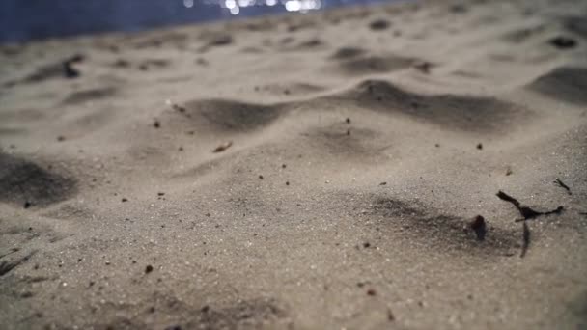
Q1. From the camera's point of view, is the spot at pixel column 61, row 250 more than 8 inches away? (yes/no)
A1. yes

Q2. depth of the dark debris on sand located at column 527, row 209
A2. 34.6 centimeters

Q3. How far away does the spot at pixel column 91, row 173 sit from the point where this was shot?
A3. 43.3 centimeters

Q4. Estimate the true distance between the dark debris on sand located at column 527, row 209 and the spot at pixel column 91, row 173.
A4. 31.1 centimeters

